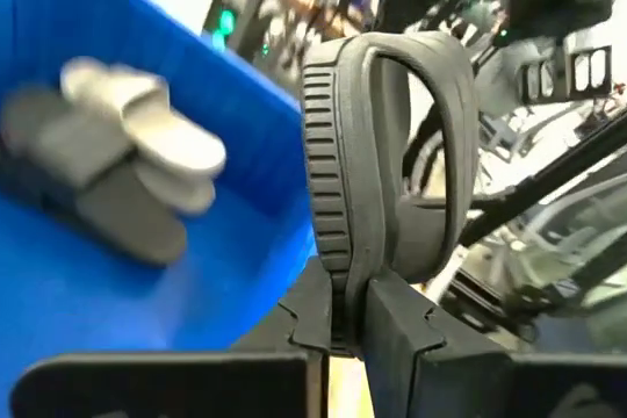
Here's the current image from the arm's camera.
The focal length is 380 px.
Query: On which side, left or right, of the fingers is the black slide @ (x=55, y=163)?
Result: Left.
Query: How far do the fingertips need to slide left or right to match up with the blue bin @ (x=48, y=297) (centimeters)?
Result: Left 30.5 centimeters.
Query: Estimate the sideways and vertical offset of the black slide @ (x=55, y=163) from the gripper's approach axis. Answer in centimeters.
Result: Left 28.4 centimeters; down 2.9 centimeters.
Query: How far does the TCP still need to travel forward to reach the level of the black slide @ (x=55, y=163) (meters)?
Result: About 0.285 meters.
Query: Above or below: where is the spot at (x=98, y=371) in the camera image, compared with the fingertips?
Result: Below.
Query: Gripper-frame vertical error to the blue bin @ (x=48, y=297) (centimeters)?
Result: Down 17.2 centimeters.
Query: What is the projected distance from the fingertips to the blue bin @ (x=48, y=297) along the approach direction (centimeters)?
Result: About 25.3 centimeters.
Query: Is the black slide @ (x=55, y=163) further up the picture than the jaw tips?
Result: Yes.
